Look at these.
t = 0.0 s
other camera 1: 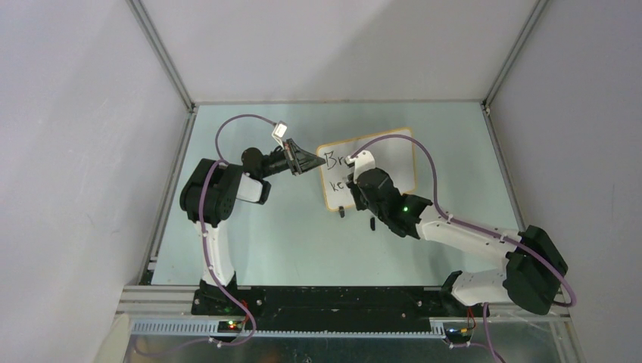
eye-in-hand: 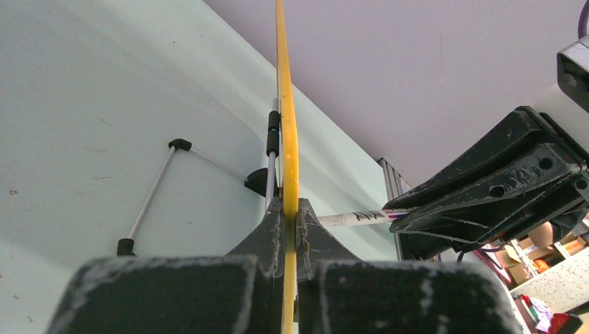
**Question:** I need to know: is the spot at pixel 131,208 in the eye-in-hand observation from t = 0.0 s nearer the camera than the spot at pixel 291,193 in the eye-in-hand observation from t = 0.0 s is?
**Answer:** no

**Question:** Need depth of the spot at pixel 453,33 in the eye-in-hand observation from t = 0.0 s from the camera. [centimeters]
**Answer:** ~64.9 cm

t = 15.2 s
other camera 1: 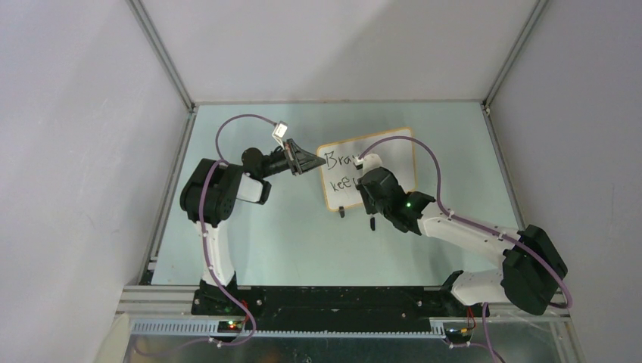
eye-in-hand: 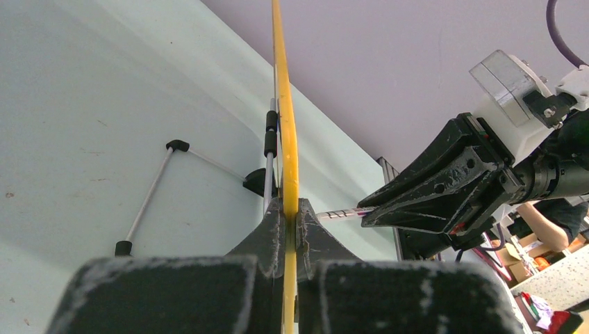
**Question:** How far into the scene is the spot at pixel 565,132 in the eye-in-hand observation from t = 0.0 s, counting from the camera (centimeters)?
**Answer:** ~20.3 cm

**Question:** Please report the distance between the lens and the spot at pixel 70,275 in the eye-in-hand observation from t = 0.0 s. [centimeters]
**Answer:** ~19.6 cm

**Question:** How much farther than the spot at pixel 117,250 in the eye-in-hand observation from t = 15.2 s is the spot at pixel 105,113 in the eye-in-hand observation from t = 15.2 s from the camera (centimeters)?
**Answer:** ~7.2 cm

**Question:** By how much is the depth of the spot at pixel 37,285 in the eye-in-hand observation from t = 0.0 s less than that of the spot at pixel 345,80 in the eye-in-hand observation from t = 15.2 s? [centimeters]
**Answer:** 55.5 cm

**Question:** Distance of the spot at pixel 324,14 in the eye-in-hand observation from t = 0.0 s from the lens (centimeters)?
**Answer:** ~66.7 cm

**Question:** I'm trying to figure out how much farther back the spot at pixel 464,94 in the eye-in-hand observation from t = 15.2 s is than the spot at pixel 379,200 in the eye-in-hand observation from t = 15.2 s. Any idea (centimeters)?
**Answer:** ~43.4 cm

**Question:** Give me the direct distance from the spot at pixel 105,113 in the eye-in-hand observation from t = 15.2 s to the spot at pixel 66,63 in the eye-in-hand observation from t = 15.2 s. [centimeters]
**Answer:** ~6.8 cm

